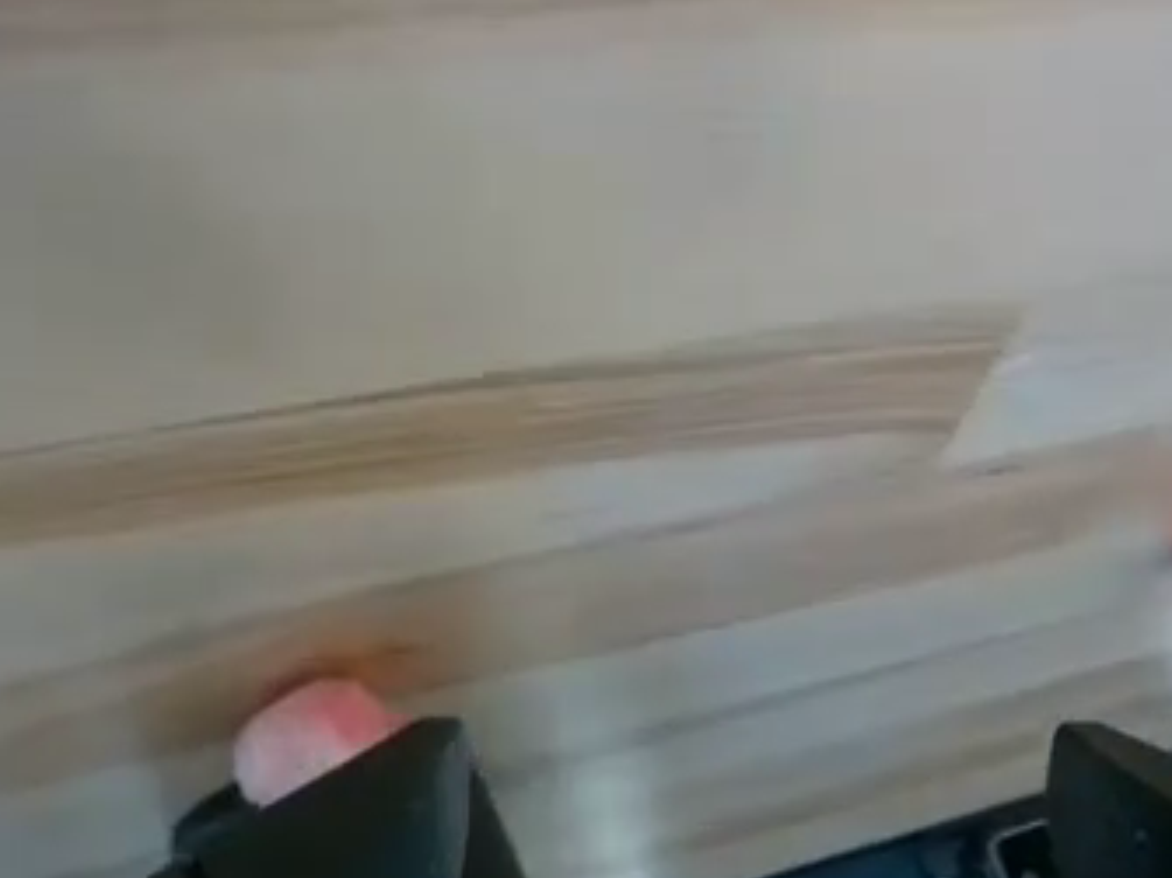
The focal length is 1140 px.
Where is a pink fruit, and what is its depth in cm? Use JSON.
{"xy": [306, 736], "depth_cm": 20.5}
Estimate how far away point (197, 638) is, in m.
0.193
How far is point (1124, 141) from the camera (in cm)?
17.5
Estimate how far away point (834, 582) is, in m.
0.263
